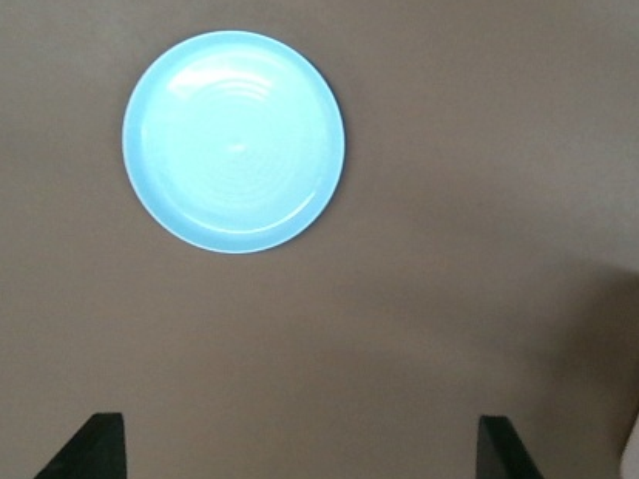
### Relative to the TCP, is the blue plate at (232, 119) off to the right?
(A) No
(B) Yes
A

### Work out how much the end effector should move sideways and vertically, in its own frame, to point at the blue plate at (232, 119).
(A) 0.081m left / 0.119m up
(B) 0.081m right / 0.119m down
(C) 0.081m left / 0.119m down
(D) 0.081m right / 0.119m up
A

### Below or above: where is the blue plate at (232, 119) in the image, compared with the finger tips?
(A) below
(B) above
B

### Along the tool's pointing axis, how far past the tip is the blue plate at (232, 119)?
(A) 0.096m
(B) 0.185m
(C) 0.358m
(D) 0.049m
C

